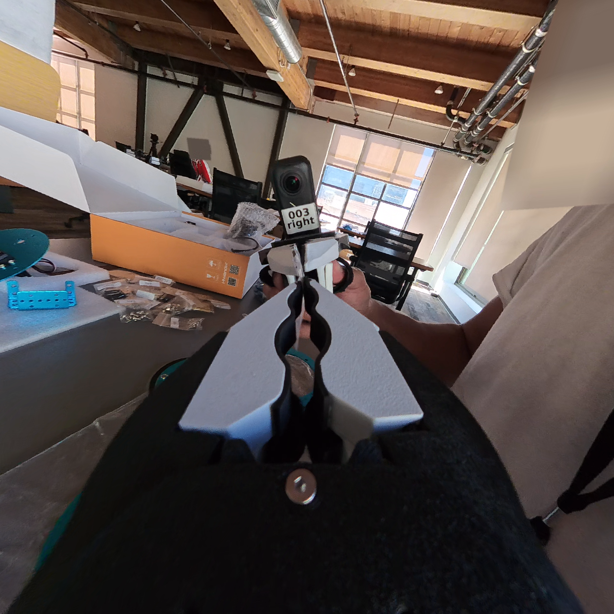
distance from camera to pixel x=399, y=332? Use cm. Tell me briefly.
Its depth is about 36.2 cm.

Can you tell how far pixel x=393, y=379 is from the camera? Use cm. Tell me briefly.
It's roughly 7.7 cm from the lens.

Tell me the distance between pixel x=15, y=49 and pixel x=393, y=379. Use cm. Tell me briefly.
Looks like 143.2 cm.

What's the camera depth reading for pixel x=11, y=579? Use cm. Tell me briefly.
Depth: 12.7 cm.

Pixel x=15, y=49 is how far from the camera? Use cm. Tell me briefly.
I'd say 79.8 cm.

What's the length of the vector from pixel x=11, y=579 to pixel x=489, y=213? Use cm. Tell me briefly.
Estimated: 539.7 cm.

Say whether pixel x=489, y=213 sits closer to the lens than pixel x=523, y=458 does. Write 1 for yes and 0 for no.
0

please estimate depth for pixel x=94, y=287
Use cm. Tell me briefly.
38.9 cm or so.

